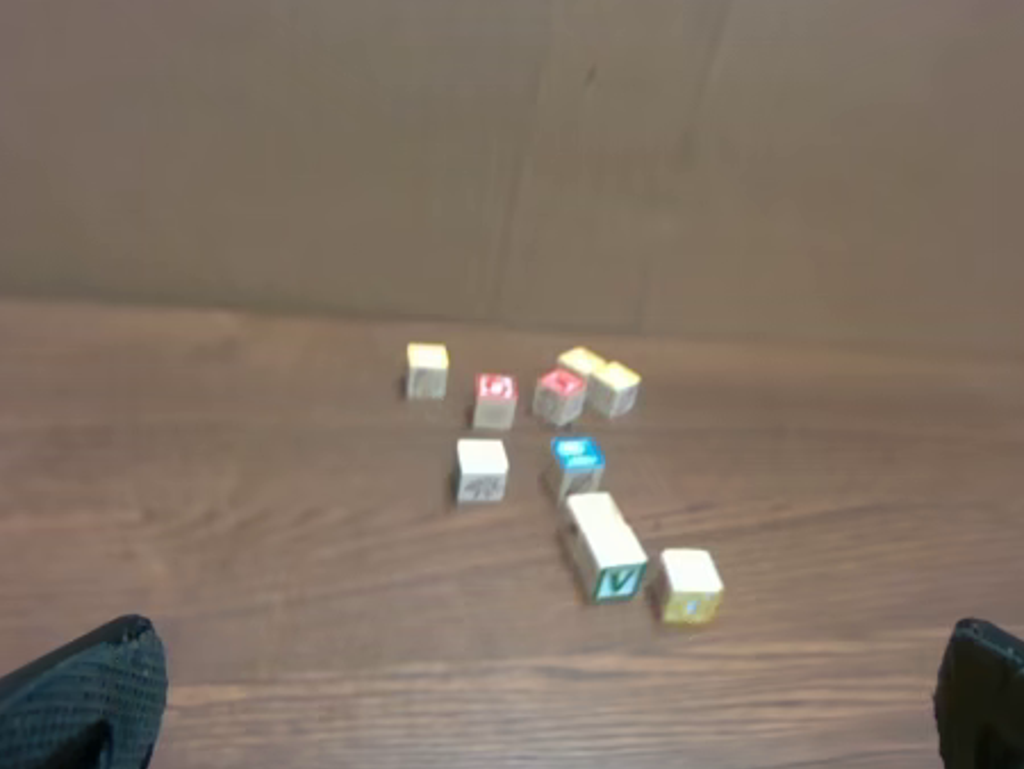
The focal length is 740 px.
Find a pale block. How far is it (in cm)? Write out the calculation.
Position in the image: (479, 451)
Edges: (482, 440), (482, 501)
Span in the image = 501 - 440 = 61 px
Physical span: about 4.0 cm
Depth = focal length * physical span / span in the image = 740 * 4.0 / 61 = 48.5 cm
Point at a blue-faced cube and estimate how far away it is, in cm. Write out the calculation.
Position in the image: (610, 558)
Edges: (583, 494), (625, 599)
Span in the image = sqrt((625 - 583)^2 + (599 - 494)^2) = 113 px
Physical span: about 6.8 cm
Depth = focal length * physical span / span in the image = 740 * 6.8 / 113 = 44.5 cm
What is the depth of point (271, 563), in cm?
41.0
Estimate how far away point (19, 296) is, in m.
0.591
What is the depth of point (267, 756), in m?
0.319
